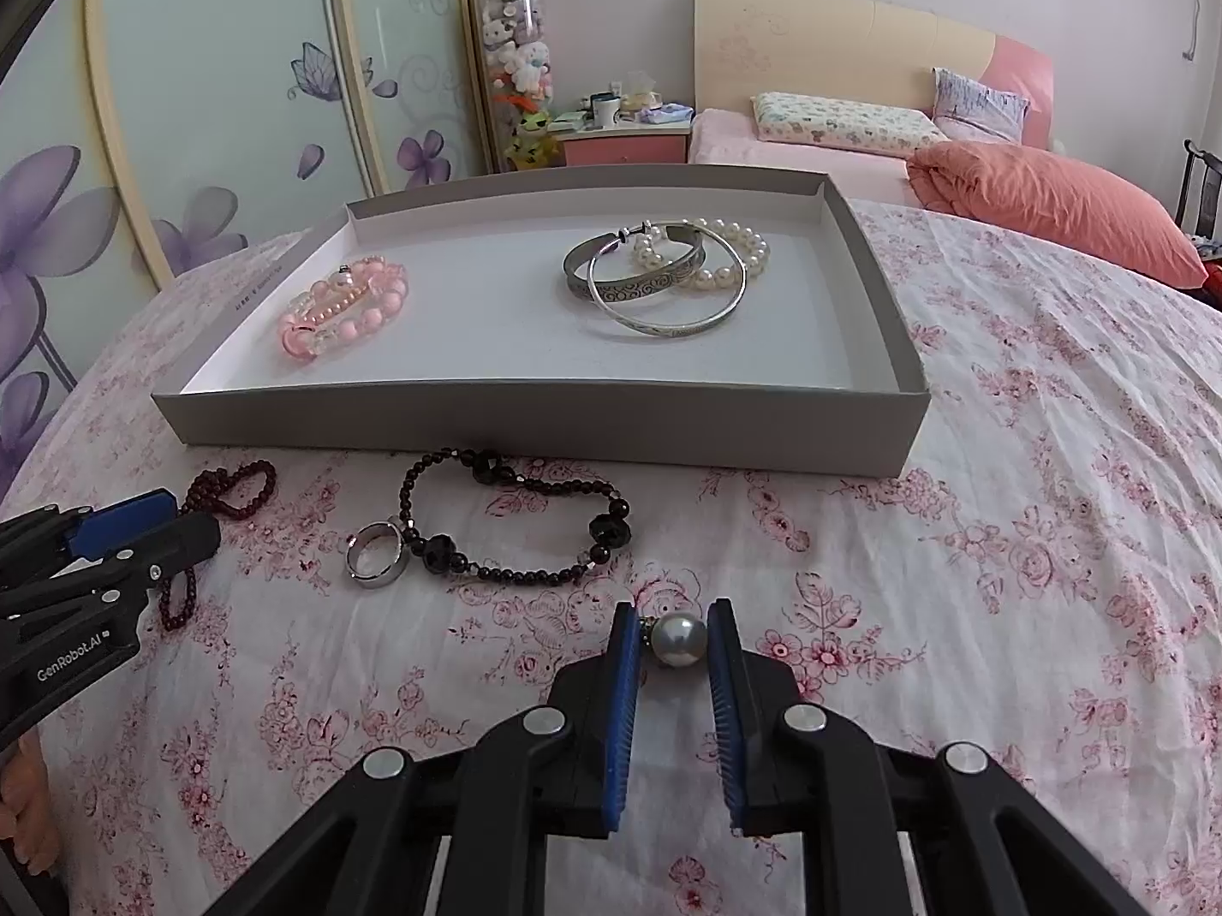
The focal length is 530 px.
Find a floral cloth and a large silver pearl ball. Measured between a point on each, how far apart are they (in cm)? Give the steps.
Floral cloth: pixel (1100, 578), depth ≈ 12.9 cm
Large silver pearl ball: pixel (676, 635), depth ≈ 11.8 cm
Gap across the image ≈ 13.9 cm
Depth gap = 12.9 − 11.8 = 1.1 cm
Distance = √(gap across the image² + depth gap²) = √(13.9² + 1.1²) = 13.9 cm
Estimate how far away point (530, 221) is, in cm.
28.7
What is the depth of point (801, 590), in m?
0.135
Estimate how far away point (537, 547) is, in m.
0.145
